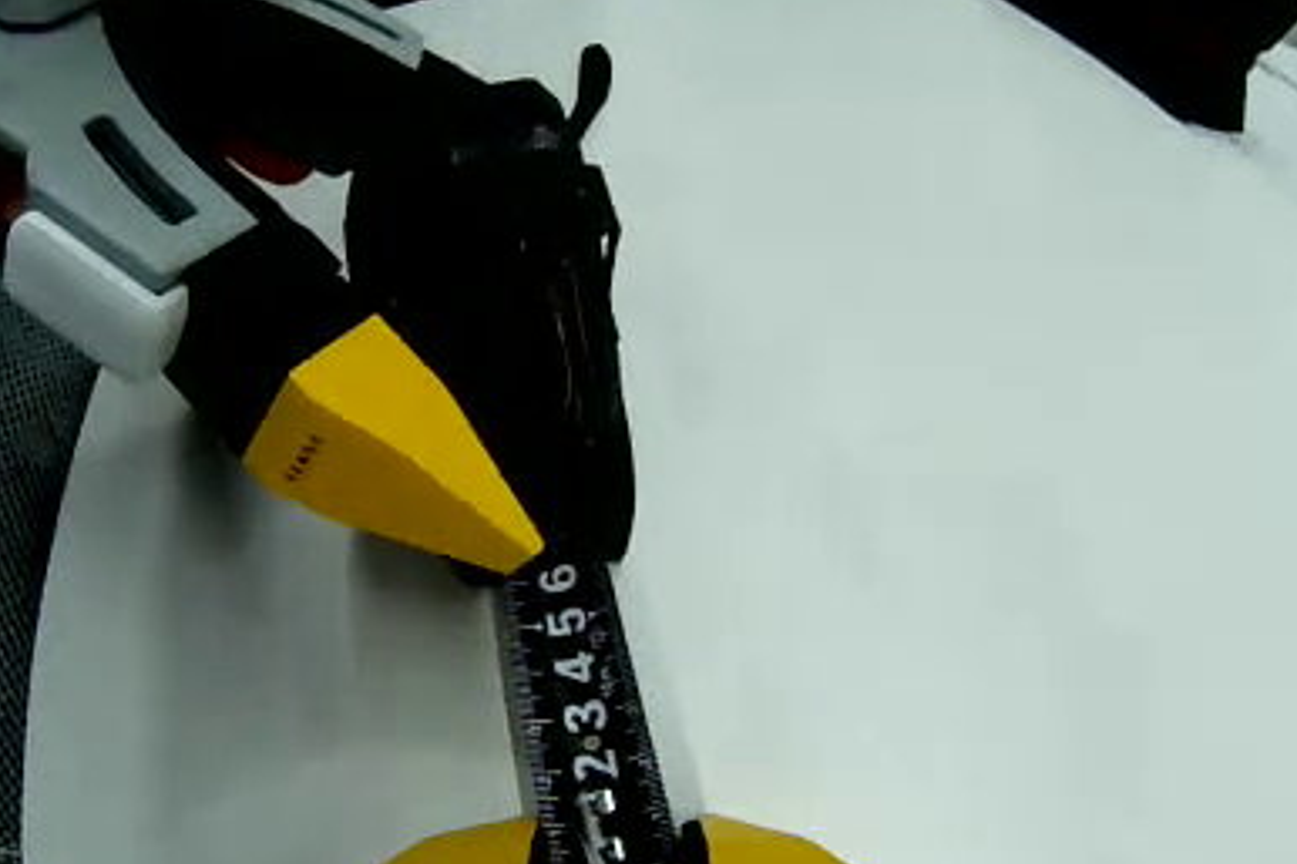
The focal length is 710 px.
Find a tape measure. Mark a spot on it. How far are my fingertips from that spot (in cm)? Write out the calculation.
Where the fingertips would meet: pixel (637, 792), depth ~ 12.5 cm
Tape measure: pixel (606, 821), depth ~ 10.8 cm
Forward = object depth - fingertip depth = 10.8 - 12.5 = -1.7 cm
Right of the fingertips ~ -0.6 cm
Down from the fingertips ~ -0.3 cm
Total distance = sqrt(forward**2 + right**2 + down**2) = sqrt((-1.7)**2 + (-0.6)**2 + (-0.3)**2) = 1.8 cm
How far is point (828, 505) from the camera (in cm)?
16.3
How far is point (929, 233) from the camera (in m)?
0.22
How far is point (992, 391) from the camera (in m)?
0.18
